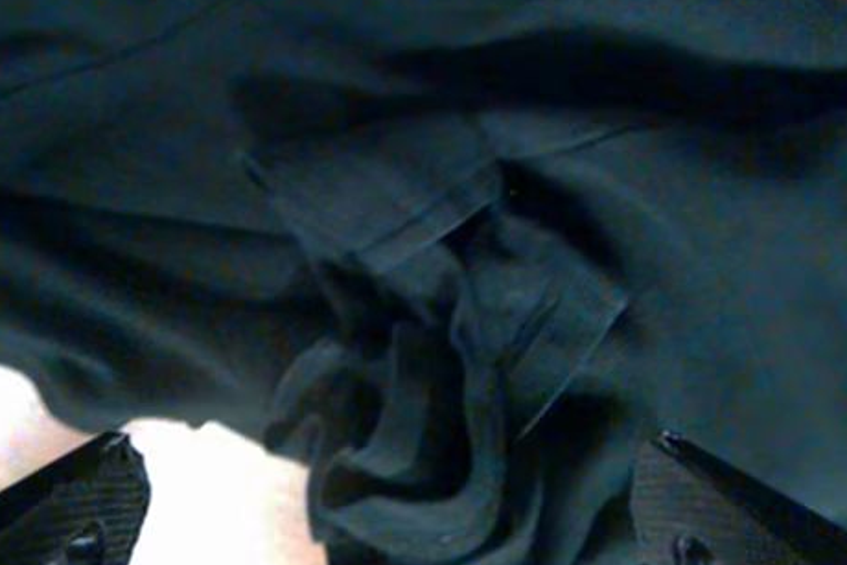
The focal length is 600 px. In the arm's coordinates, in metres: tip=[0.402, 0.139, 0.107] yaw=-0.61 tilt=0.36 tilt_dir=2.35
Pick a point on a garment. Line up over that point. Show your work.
Garment: pixel (459, 199)
Where the gripper would land: (491, 273)
Gap right in the image ≈ -0.009 m
Gap up in the image ≈ 0.022 m
Image right, in the arm's axes = (cos(yaw), sin(yaw)) = (cos(-0.61), sin(-0.61)) = (0.820, -0.573)
Image up, in the arm's axes = (-sin(yaw), cos(yaw)) = (0.573, 0.820)
Move = gap right × image right + gap up × image up = -0.009 × (0.820, -0.573) + 0.022 × (0.573, 0.820) = (0.005, 0.023) m
New position = tip + move = (0.402, 0.139) + (0.005, 0.023) = (0.407, 0.162) m
Length of the move = √(0.005² + 0.023²) = 0.024 m
Already lined up (within 0.02 m)? 0.024 ≥ 0.02, so no
